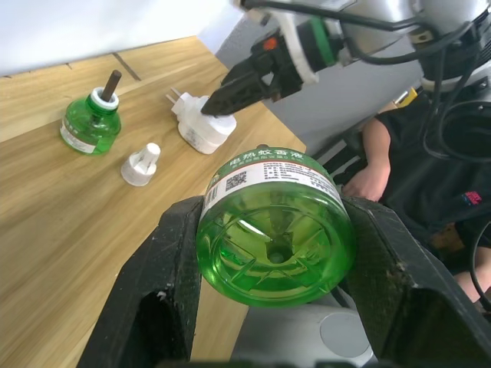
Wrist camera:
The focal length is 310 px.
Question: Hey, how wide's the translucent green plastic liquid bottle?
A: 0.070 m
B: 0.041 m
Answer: B: 0.041 m

